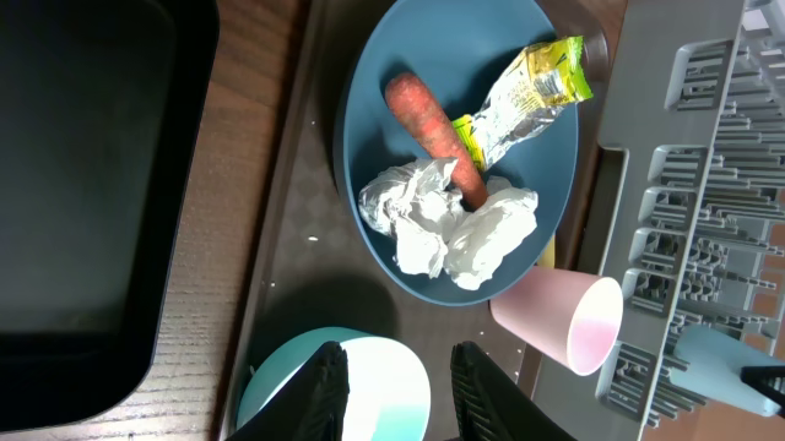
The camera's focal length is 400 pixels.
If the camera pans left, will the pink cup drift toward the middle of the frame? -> no
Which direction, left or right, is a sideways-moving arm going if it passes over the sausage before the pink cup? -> right
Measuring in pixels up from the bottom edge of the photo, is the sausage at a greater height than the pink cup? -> yes
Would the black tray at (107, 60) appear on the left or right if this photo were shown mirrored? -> right
